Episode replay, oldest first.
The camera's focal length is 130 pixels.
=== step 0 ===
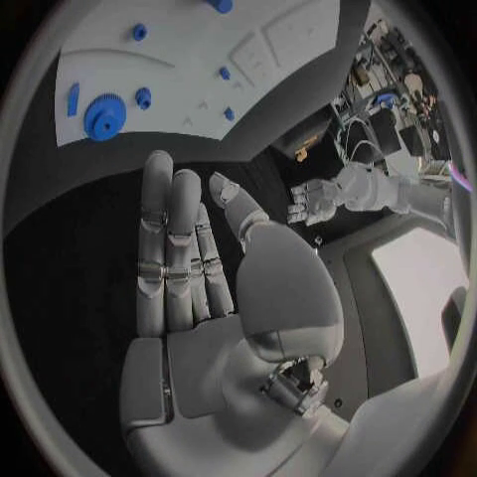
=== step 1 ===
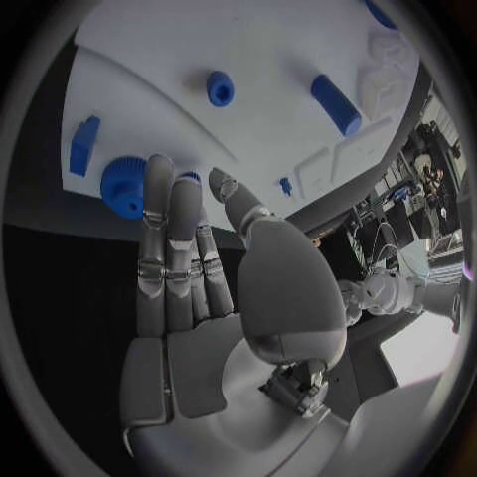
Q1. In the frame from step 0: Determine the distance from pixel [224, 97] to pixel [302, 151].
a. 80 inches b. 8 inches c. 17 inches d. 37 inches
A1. a.

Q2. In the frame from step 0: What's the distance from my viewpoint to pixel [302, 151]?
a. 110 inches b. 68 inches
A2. b.

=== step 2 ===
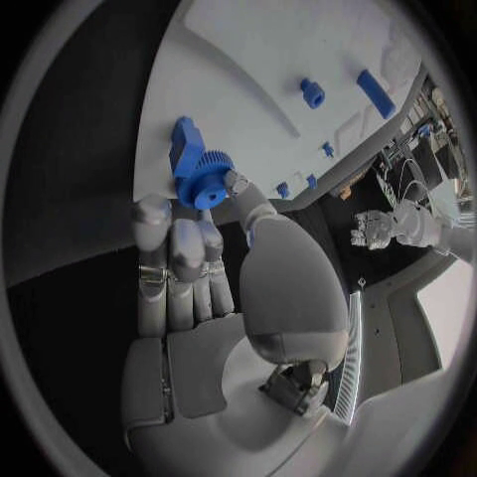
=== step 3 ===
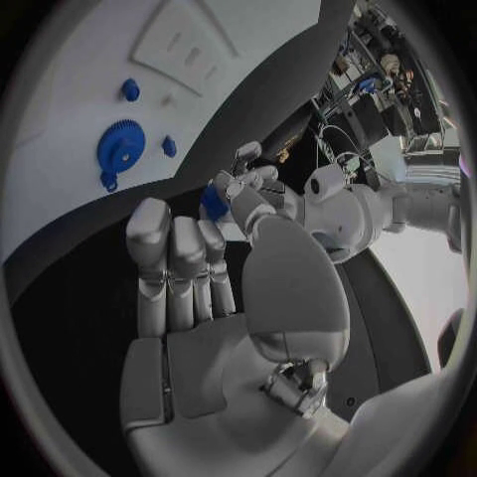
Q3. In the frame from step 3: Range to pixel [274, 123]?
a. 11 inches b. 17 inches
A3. b.

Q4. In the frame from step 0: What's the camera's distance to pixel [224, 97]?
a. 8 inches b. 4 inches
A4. a.

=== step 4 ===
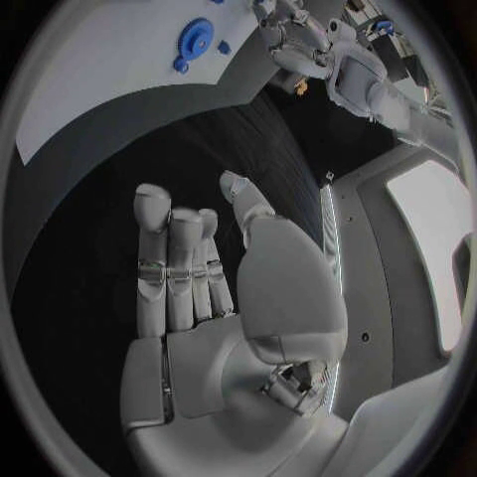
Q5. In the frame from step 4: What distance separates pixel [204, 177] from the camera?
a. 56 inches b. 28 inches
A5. b.

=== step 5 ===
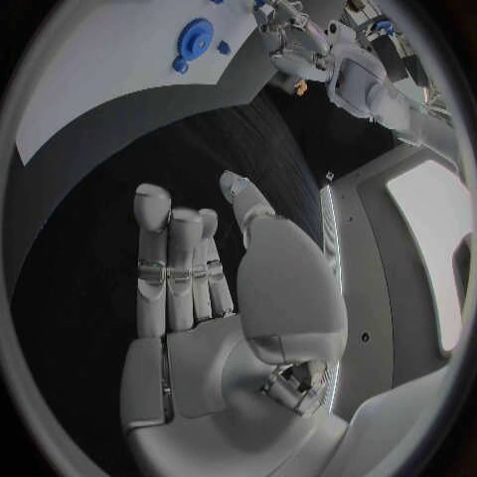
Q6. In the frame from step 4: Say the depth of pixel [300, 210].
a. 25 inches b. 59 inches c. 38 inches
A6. b.

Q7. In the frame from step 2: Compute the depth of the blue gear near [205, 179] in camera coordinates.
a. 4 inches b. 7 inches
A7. a.

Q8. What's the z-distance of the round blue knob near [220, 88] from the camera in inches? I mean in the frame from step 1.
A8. 2 inches.

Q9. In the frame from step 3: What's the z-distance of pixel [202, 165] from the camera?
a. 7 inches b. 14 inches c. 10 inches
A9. b.

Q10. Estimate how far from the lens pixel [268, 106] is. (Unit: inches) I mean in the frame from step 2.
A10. 3 inches.

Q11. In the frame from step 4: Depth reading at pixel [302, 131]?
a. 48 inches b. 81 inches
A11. b.

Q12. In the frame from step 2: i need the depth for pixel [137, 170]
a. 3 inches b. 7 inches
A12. a.

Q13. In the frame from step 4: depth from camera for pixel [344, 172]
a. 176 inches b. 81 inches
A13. b.

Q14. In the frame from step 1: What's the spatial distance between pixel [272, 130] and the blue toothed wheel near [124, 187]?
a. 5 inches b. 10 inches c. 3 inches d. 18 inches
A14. a.

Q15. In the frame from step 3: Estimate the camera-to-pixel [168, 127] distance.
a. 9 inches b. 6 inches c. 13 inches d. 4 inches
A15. b.

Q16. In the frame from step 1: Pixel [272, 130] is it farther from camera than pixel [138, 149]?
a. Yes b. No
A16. a.

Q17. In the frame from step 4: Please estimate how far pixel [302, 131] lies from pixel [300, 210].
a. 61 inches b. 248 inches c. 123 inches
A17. a.

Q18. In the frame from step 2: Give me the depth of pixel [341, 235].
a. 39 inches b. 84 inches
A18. b.

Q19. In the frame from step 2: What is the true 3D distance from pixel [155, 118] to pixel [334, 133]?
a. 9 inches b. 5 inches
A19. a.

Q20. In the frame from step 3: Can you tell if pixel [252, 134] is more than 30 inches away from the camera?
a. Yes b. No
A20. b.

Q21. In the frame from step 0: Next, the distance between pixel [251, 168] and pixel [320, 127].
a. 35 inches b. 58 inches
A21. a.

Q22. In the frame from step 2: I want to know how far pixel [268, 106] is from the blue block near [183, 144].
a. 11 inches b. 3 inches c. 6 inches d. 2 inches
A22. b.

